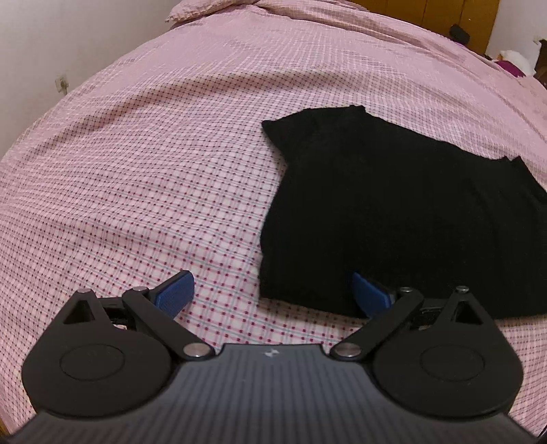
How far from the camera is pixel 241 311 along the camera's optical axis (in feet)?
0.499

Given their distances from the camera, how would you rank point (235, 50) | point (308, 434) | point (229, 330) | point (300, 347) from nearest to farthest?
point (308, 434)
point (300, 347)
point (229, 330)
point (235, 50)

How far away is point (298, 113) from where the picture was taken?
0.269 meters

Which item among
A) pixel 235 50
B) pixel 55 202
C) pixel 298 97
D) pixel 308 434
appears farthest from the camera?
pixel 235 50

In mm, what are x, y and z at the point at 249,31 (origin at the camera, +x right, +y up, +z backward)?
(-65, 456, -514)

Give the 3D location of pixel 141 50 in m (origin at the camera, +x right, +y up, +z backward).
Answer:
(-0.324, 0.400, -0.461)

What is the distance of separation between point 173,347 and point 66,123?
0.373 m

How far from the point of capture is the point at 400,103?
0.321 metres

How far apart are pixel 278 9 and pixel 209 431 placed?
0.985m

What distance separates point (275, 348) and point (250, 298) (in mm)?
99

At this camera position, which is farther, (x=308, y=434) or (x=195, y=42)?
(x=195, y=42)

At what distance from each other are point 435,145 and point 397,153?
75mm

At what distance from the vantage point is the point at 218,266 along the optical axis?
16.7 cm

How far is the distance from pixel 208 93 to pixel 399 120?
25.3 cm

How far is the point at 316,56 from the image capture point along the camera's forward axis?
40.3cm

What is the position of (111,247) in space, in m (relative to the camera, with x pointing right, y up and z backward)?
(-0.127, -0.025, -0.170)

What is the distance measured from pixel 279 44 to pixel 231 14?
37.5cm

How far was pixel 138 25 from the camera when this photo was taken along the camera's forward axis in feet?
4.440

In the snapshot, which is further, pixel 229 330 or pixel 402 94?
pixel 402 94

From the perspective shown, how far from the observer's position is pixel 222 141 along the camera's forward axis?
24.1 centimetres

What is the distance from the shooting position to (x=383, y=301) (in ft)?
0.338

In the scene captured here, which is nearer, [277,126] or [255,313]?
[255,313]

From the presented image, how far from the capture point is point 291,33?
50.8cm
